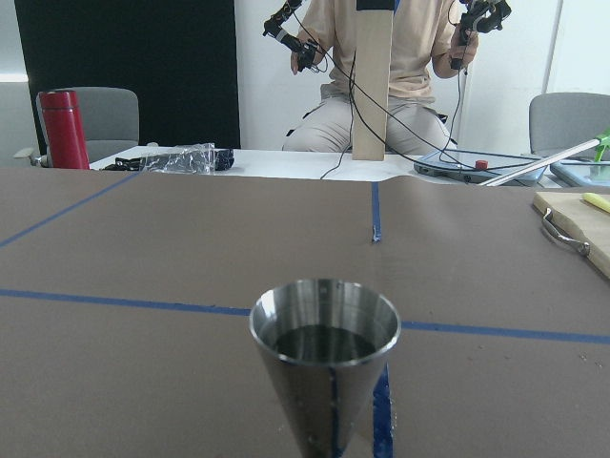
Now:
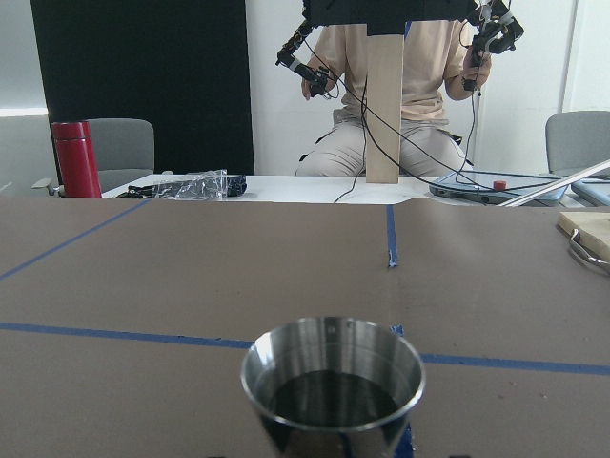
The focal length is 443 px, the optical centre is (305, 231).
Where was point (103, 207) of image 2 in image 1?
[93, 179]
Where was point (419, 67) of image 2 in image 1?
[408, 43]
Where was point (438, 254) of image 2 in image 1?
[420, 230]
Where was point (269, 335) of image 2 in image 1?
[271, 292]
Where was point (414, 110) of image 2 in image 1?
[401, 87]
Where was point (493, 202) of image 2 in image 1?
[474, 181]
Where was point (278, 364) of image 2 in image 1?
[280, 317]
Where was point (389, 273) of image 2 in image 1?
[373, 247]
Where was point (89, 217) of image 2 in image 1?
[79, 188]
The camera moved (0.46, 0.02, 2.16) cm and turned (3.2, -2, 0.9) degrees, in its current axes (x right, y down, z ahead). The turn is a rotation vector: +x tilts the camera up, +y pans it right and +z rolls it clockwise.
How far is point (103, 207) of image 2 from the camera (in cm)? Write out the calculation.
Match in image 1: (93, 179)
Lens distortion: small
With the camera's turn undone = (93, 179) rotated by (-3.2, 2, -0.9) degrees = (112, 208)
Disparity in x = 112 - 103 = 9 px, too small to triangulate
Depth by eye: about 71.6 cm
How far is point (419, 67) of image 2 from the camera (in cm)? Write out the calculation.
Match in image 1: (408, 43)
Lens distortion: small
With the camera's turn undone = (408, 43) rotated by (-3.2, 2, -0.9) degrees = (419, 68)
Disparity in y = 68 - 67 = 1 px, too small to triangulate
Depth by eye: about 160.2 cm
